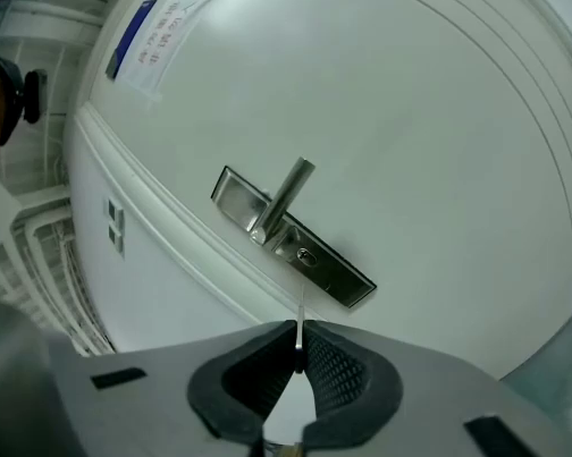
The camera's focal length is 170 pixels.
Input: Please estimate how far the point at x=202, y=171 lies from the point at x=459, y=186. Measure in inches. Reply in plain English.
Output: Around 16.6 in.
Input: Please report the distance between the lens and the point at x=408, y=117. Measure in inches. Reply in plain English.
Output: Looks like 6.9 in.
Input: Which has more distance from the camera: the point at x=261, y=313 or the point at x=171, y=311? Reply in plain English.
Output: The point at x=171, y=311 lies farther out.
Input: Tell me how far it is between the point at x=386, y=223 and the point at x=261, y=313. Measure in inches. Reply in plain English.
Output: ~11.5 in
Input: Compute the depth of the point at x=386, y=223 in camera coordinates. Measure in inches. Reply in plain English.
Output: I'd say 8.8 in.
